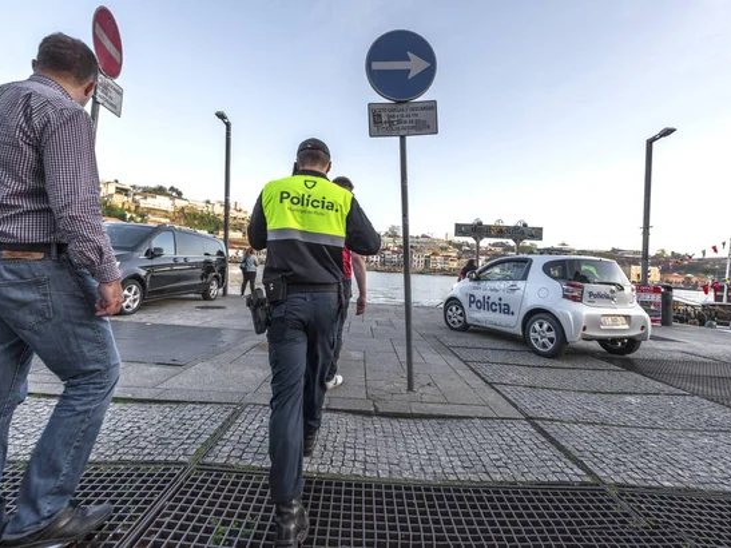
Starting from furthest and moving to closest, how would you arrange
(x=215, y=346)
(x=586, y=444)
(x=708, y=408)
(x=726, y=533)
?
(x=215, y=346) > (x=708, y=408) > (x=586, y=444) > (x=726, y=533)

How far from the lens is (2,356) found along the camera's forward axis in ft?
4.87

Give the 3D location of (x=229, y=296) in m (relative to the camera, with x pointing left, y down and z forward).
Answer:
(4.26, 0.69, 12.44)

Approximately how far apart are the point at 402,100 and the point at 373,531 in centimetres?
332

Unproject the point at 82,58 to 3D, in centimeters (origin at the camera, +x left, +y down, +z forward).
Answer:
(117, -89, 166)

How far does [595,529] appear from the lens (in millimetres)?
1814

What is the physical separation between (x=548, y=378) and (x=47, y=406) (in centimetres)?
477

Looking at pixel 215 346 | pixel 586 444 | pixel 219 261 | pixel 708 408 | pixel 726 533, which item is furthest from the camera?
pixel 219 261

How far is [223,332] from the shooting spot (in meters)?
6.27

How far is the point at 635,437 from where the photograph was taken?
292 cm

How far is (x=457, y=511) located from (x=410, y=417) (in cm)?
120

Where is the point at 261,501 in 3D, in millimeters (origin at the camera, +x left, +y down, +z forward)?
(505, 1109, 1923)

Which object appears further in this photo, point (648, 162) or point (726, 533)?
point (648, 162)

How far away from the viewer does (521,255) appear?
21.2 feet

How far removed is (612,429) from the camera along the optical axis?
3.06 m

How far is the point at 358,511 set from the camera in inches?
74.6

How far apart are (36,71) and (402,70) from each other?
2.79 m

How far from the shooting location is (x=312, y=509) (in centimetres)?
189

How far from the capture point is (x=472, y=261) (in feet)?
44.9

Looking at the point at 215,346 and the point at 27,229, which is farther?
the point at 215,346

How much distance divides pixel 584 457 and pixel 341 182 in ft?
10.1

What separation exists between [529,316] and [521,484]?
4.29 meters

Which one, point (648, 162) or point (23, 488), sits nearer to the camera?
point (23, 488)
